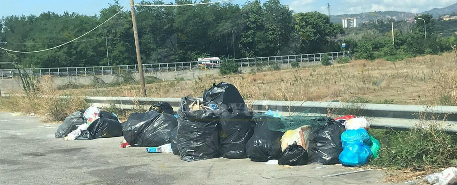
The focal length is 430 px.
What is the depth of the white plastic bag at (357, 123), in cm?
626.6
